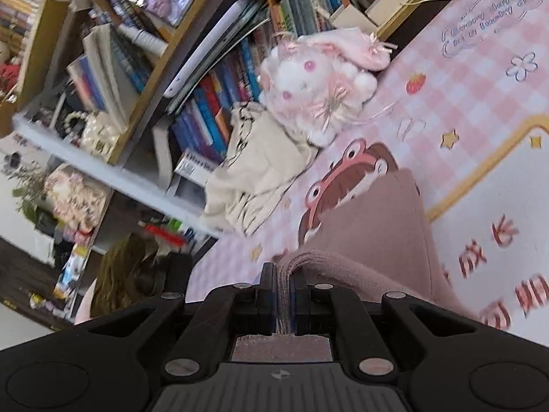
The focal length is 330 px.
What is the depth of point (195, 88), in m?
0.66
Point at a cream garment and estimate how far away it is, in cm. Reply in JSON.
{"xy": [263, 162], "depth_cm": 64.3}
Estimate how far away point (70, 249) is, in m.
1.14
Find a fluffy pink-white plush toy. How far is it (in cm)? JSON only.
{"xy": [317, 82], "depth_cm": 49.2}
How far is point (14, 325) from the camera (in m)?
1.91
